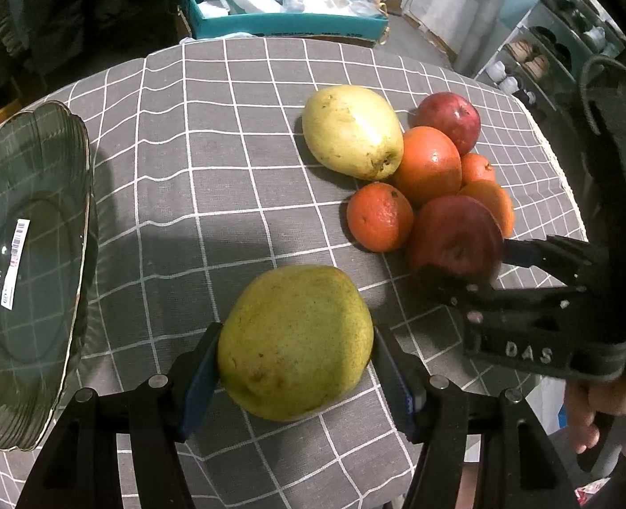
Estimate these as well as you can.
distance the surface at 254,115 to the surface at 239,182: 6.8 cm.
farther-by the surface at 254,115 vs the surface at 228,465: 8.7 cm.
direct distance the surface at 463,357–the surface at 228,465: 17.5 cm.
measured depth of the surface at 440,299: 13.9 cm.
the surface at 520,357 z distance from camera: 8.1 cm.
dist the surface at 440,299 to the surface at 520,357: 6.2 cm.
